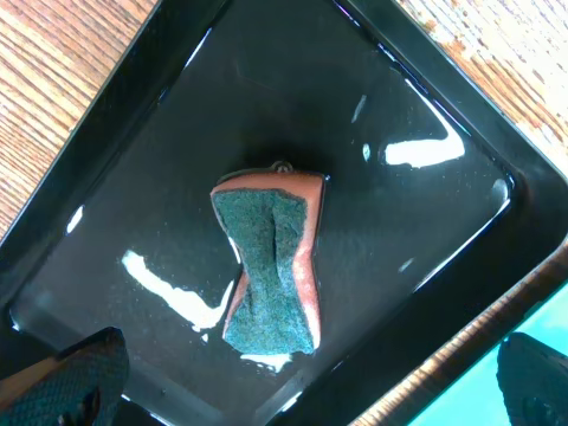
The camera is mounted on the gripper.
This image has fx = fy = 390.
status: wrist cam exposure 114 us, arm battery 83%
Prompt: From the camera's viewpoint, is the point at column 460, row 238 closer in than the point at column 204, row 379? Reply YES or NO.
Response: YES.

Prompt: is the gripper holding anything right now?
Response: No, the gripper isn't holding anything.

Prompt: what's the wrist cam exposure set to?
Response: The wrist cam exposure is 114 us.

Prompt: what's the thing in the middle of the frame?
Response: a sponge

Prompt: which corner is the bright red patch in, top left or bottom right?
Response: bottom right, but it's turquoise, not red

